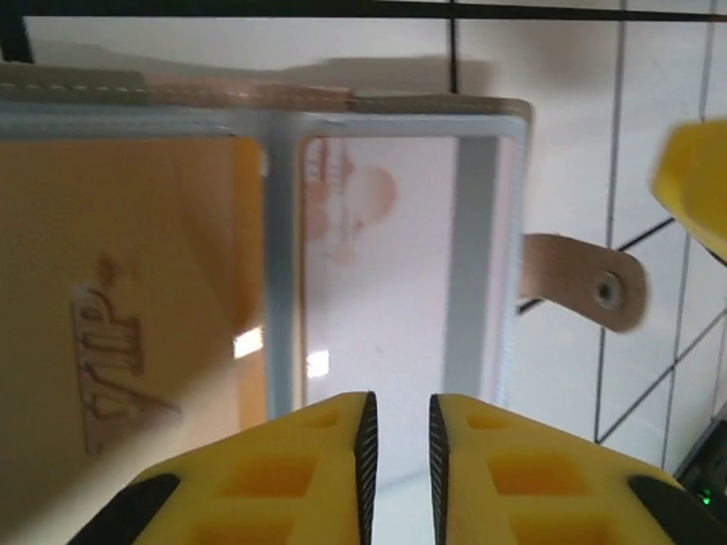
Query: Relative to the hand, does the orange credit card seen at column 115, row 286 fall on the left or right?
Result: left
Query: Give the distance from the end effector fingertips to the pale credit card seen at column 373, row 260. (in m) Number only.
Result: 0.037
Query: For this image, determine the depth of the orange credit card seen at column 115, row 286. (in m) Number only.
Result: 0.085
